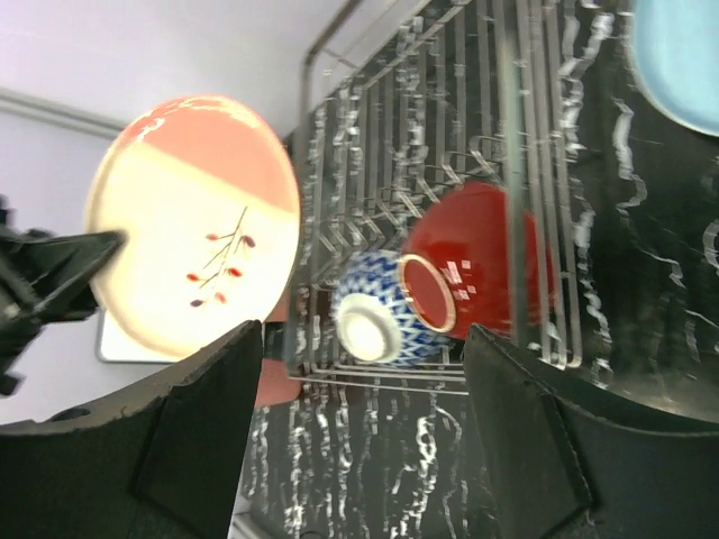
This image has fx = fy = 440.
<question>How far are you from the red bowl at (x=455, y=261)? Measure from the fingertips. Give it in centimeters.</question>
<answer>14.7 cm</answer>
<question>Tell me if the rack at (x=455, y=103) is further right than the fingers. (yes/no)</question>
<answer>yes</answer>
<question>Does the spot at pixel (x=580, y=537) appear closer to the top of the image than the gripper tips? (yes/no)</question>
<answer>no</answer>
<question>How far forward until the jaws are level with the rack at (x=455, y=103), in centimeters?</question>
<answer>36.5 cm</answer>
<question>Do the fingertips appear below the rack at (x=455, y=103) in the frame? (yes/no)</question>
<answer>yes</answer>
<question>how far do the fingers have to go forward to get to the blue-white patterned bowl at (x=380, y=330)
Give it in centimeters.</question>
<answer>11.6 cm</answer>
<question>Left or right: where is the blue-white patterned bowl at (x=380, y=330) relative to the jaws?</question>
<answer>right</answer>
